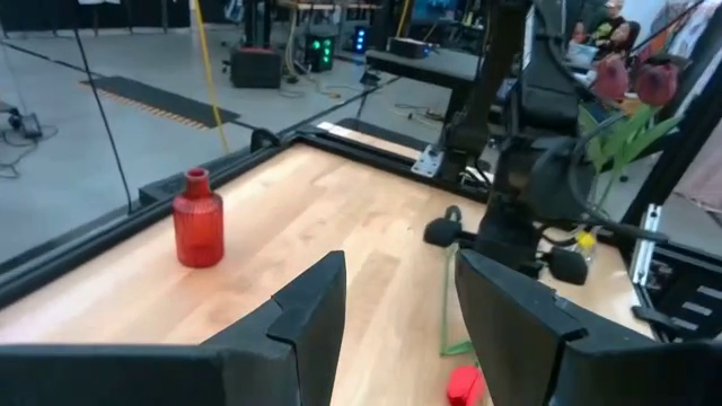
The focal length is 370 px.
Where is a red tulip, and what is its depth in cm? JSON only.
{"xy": [656, 84], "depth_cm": 40.9}
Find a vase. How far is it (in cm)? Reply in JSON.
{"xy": [196, 203], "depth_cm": 44.1}
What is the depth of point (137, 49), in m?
4.61
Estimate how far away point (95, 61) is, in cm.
392.6
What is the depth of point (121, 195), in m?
2.01
